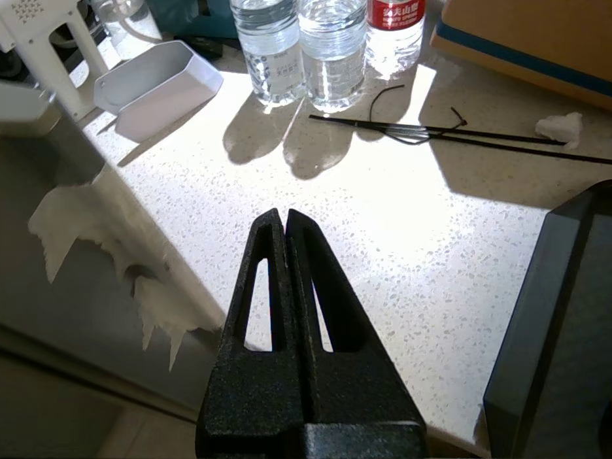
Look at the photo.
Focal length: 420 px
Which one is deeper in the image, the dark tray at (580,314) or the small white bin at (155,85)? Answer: That would be the small white bin.
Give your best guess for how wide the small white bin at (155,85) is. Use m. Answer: Something like 0.134m.
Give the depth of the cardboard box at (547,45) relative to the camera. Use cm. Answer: The camera is 39.0cm from the cardboard box at (547,45).
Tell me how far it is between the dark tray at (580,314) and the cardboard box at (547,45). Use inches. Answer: That's roughly 9.8in.
